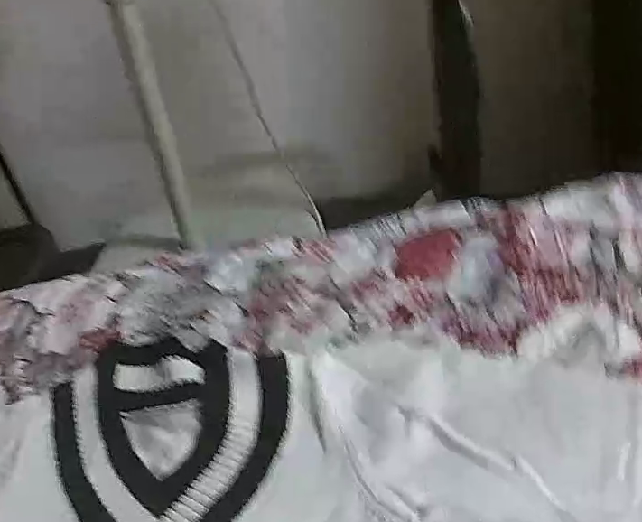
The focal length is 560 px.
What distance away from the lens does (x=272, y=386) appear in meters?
0.427

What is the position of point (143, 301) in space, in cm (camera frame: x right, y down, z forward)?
(-17.6, 3.6, 53.7)

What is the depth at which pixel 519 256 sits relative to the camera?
1.528ft

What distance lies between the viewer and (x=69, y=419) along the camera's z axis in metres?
0.440

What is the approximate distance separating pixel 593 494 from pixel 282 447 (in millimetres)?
225

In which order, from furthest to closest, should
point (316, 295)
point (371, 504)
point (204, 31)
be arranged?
point (204, 31)
point (316, 295)
point (371, 504)

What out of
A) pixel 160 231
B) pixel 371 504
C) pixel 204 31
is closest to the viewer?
pixel 371 504

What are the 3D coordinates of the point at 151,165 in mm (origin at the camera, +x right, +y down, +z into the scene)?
(-277, -170, 905)

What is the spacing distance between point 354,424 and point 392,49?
0.623 meters

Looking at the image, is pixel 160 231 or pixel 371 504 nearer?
pixel 371 504

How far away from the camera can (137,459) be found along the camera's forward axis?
0.403m

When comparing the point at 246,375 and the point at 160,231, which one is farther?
the point at 160,231

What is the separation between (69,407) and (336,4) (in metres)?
0.652

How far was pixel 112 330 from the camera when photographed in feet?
1.670

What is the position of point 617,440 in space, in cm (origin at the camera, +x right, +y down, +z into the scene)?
(21.3, 11.2, 34.1)

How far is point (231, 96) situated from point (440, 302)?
536mm

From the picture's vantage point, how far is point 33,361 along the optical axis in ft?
1.636

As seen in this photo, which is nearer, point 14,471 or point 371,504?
point 371,504

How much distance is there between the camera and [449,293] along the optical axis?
1.494ft

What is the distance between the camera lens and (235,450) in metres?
0.392

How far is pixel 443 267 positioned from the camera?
18.40 inches

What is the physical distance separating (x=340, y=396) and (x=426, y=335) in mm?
87

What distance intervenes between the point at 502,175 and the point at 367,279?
0.512m
